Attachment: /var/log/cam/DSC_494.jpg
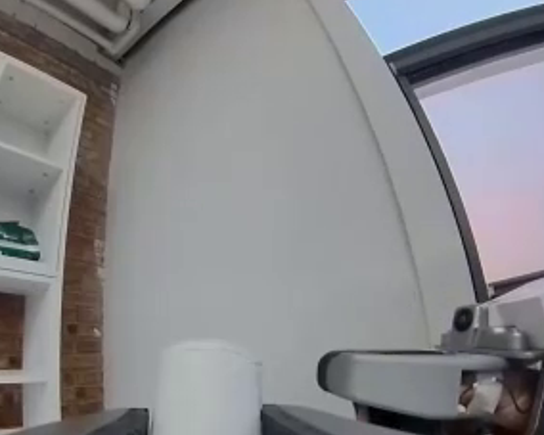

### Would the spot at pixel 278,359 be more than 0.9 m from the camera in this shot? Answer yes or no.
no

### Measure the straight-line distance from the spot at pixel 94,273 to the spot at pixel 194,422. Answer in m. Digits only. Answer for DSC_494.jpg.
1.161

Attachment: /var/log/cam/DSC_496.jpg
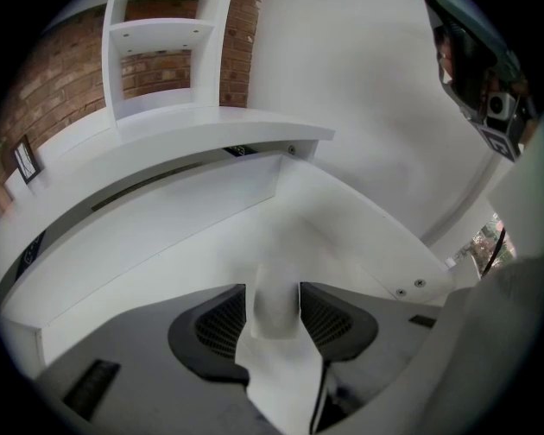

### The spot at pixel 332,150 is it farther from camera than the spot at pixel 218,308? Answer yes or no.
yes

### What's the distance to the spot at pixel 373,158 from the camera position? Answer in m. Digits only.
0.364

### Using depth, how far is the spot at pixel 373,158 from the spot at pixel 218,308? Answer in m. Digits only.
0.552

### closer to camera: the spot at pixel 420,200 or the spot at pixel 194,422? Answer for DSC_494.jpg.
spot at pixel 194,422

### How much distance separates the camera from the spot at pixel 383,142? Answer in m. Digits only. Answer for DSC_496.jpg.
0.315

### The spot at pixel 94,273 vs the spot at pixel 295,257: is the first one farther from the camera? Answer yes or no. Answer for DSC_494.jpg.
yes

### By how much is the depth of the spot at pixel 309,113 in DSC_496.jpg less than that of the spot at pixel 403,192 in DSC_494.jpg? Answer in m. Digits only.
0.172

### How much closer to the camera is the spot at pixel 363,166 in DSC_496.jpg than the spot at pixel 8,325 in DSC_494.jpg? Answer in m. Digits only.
0.232

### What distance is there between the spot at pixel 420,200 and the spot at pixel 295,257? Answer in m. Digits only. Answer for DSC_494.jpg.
0.300

